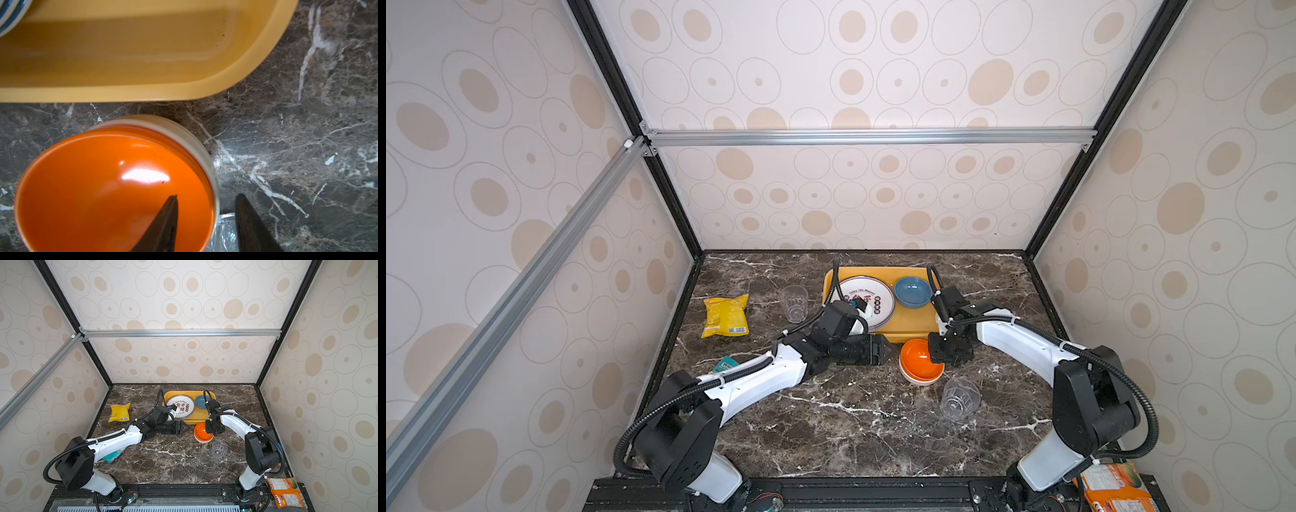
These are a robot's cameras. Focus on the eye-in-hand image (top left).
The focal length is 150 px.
How far left or right, up or down, and forward or back must the fingertips move to reach the bin at (132,94)? A rough figure will do.
Left 4 cm, then up 6 cm, then forward 1 cm
